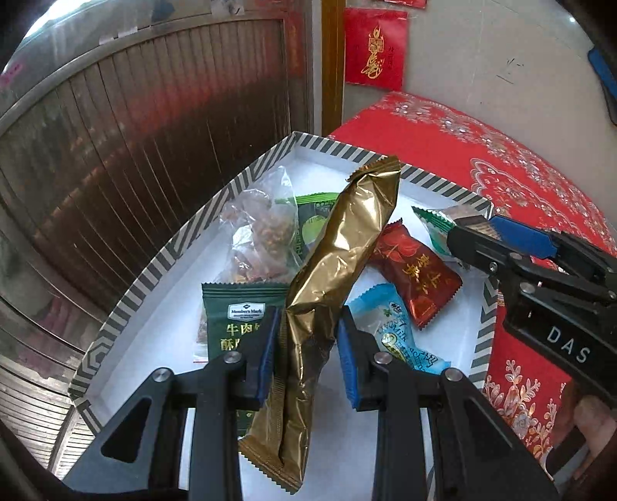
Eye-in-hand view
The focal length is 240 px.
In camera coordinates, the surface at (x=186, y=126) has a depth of 320 mm.
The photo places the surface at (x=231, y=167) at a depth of 466 mm.
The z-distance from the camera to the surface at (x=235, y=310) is 123 mm.
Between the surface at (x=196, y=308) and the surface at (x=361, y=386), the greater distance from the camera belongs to the surface at (x=196, y=308).
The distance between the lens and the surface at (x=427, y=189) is 206 mm.
